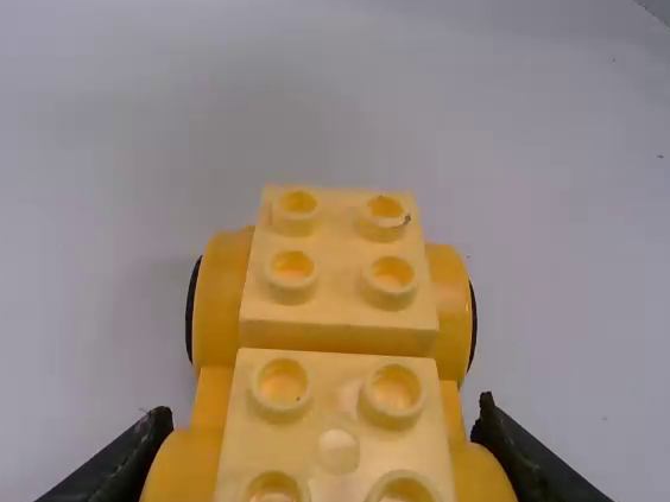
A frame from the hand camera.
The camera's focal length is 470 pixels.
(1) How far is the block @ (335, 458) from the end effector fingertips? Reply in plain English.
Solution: I'd put it at 3.4 centimeters.
